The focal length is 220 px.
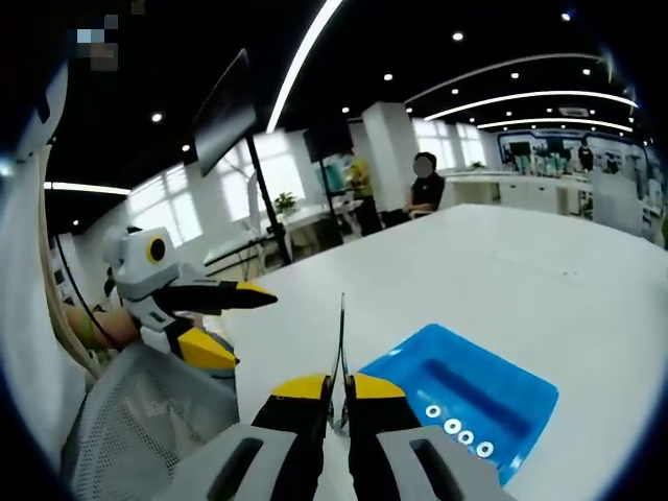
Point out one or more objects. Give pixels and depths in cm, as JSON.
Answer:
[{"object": "washers", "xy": [452, 426], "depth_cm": 14.5}]

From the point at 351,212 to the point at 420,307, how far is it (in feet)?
6.557

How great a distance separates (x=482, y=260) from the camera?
1.399 feet

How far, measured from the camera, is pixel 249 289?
0.224 m

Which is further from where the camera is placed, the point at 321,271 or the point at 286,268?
the point at 286,268

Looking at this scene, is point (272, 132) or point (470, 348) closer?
point (470, 348)

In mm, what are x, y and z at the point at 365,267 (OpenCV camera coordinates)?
(74, 0, 562)

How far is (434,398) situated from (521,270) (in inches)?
13.43

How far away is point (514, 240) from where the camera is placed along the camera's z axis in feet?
1.532

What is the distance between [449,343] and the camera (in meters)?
0.200

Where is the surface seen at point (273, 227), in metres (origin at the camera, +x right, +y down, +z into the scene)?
(-0.271, -0.176, 0.914)

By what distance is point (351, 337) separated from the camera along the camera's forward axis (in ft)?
1.063

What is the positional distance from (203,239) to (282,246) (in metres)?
3.467

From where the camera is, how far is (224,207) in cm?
361.0

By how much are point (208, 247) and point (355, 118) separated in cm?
407.2

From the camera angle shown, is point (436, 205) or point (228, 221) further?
point (228, 221)

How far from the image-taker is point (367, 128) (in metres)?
3.634

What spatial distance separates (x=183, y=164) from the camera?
307.4 centimetres
